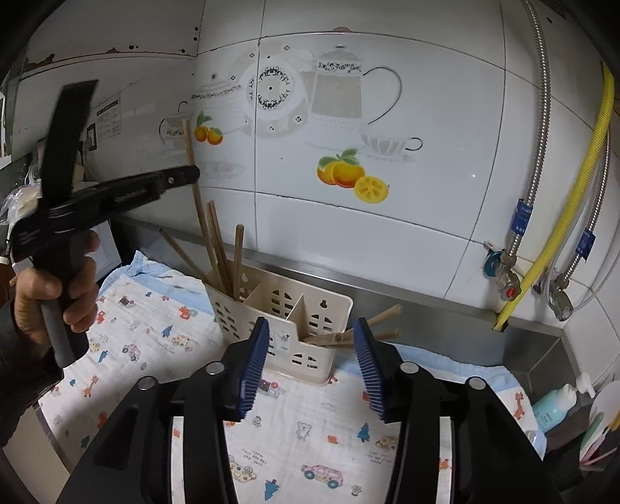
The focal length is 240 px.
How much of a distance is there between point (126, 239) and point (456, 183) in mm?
771

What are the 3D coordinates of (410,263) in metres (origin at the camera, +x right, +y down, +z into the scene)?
(0.152, 0.000, 0.335)

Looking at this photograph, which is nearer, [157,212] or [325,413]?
[325,413]

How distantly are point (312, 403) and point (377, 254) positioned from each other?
0.241 metres

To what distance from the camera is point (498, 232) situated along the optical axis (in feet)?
0.840

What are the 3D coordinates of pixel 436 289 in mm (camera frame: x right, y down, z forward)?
(203, 40, 340)

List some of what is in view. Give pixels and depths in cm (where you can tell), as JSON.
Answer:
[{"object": "tiled wall", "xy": [388, 213], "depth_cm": 31.0}, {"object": "white cloth", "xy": [318, 446], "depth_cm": 25.0}, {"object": "soap bottle", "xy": [554, 407]}]

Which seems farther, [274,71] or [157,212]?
[157,212]

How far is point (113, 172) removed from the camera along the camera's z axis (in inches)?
18.21

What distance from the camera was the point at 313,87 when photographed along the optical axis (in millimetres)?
248

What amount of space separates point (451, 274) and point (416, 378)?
11.93 inches

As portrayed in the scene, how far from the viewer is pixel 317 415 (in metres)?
0.290

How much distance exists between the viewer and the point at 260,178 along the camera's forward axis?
13.64 inches

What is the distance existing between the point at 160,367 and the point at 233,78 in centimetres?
47.7

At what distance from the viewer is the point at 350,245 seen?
0.356 metres

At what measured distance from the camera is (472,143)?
21.6cm

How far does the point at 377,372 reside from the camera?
3.31 inches

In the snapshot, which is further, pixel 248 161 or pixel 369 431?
pixel 248 161
